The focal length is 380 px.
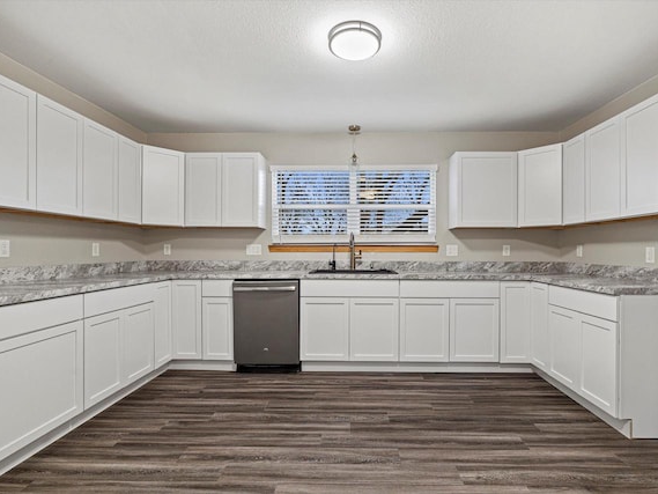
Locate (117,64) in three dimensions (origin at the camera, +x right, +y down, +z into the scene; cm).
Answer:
(-150, -130, 277)

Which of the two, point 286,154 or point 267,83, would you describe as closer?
point 267,83

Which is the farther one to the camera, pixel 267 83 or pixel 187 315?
pixel 187 315

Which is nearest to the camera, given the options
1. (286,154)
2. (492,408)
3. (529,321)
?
(492,408)

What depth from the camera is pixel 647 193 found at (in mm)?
2444

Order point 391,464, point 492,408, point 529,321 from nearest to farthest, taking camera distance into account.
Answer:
point 391,464 < point 492,408 < point 529,321

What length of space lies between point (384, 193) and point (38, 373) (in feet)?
10.8

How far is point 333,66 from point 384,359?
2525 mm

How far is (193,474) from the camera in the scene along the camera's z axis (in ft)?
6.56

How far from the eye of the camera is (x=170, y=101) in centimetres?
343

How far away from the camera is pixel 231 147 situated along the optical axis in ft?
14.2

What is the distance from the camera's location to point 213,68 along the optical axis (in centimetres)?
280

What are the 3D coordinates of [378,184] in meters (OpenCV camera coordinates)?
(0.56, -0.70, 4.24)

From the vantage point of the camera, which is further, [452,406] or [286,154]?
[286,154]

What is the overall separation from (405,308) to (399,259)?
775 millimetres

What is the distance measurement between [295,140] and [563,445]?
3.61m

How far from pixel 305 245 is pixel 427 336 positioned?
1628 millimetres

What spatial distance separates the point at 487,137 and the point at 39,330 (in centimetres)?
422

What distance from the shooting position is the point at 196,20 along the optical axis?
221 cm

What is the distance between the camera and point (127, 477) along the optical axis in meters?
2.00

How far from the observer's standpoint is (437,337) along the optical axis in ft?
11.5

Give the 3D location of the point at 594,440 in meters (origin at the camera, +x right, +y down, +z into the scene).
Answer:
(1.63, 1.18, 2.26)

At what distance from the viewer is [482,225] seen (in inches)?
152
